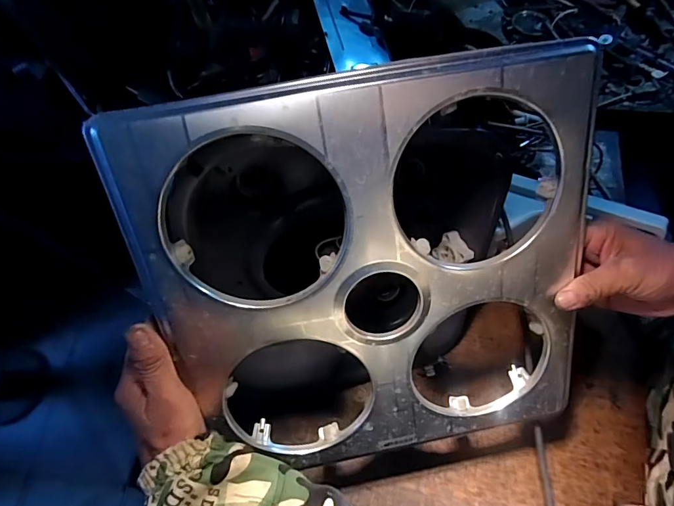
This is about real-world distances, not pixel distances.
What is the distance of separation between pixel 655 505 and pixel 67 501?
1.402 meters

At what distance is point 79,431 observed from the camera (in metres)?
1.337

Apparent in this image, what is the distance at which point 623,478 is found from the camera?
49.5 cm

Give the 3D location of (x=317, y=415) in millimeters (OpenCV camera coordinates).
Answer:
(-23, 199, 537)

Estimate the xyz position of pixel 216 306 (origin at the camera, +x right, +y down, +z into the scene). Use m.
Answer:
(-0.095, 0.042, 0.351)

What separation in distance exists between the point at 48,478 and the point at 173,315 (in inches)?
50.20

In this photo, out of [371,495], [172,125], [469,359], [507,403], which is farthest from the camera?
[469,359]

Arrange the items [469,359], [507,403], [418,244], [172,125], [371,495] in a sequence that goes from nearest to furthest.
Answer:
1. [172,125]
2. [418,244]
3. [507,403]
4. [371,495]
5. [469,359]

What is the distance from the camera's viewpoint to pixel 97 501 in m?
1.247

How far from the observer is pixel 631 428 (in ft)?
1.696

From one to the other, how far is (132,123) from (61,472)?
136.6 centimetres

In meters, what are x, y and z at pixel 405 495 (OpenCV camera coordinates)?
(0.080, 0.280, 0.501)

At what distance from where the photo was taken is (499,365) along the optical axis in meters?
0.556

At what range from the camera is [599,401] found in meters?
0.533

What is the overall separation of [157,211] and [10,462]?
1404 millimetres

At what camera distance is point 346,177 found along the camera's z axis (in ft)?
1.022

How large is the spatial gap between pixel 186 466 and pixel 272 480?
6.0cm

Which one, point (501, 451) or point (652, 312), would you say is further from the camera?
point (501, 451)

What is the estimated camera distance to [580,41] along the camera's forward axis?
0.295 metres

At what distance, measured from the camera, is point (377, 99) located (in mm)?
297

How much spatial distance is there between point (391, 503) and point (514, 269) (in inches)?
12.49

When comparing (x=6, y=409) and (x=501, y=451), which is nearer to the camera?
(x=501, y=451)

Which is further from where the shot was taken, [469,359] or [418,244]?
[469,359]
